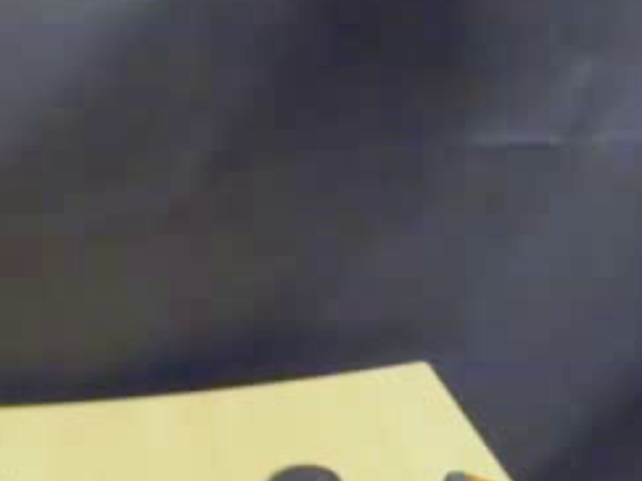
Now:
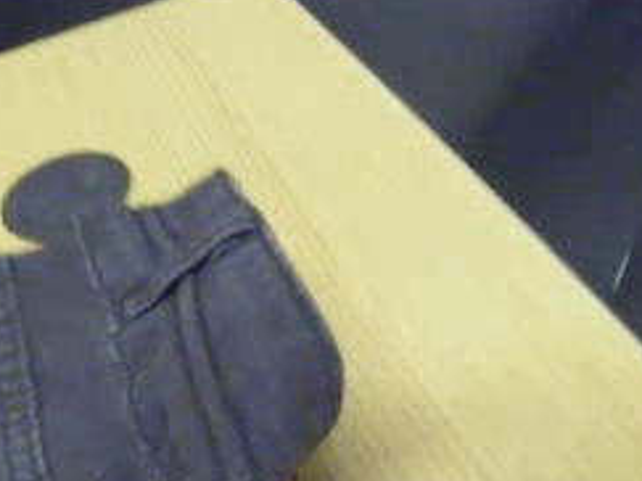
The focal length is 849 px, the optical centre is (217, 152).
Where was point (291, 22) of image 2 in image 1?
[436, 398]
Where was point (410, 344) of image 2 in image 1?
out of view
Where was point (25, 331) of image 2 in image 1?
out of view
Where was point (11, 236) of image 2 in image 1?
out of view
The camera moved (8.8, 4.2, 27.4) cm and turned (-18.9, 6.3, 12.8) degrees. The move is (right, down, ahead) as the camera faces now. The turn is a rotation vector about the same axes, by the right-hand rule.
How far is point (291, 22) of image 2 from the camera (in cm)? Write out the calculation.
Same point in image 1: (436, 398)
Lens distortion: too large to triangulate
Estimated depth: about 41.3 cm
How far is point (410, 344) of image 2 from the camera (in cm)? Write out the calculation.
Same point in image 1: out of view, so can't triangulate
Estimated depth: about 23.7 cm
